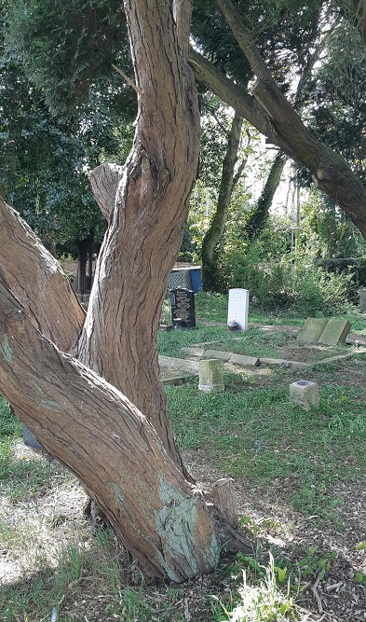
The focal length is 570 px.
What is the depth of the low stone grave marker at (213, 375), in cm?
634.0
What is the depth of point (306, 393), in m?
5.590
